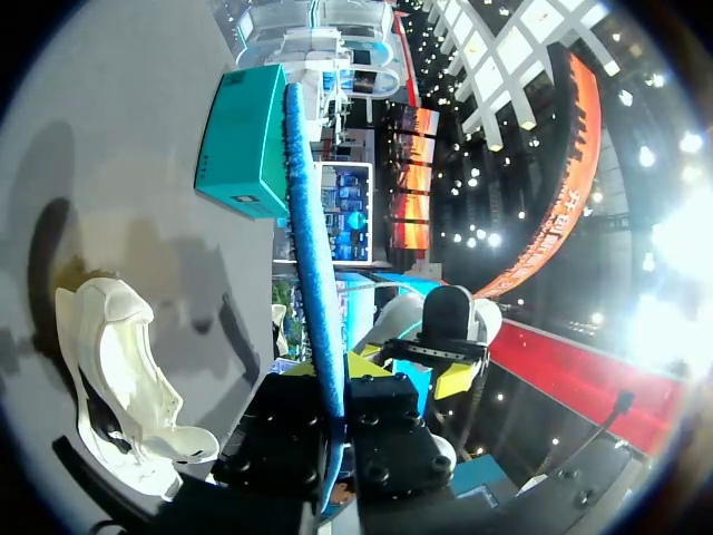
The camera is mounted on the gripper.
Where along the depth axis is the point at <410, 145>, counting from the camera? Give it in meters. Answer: 5.853m
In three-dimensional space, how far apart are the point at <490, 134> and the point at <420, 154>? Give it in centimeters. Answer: 236.2cm
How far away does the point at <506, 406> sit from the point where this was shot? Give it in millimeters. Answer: 3192mm
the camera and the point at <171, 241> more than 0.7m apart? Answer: No
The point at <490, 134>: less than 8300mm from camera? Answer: Yes
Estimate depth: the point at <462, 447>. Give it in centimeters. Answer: 386.3cm
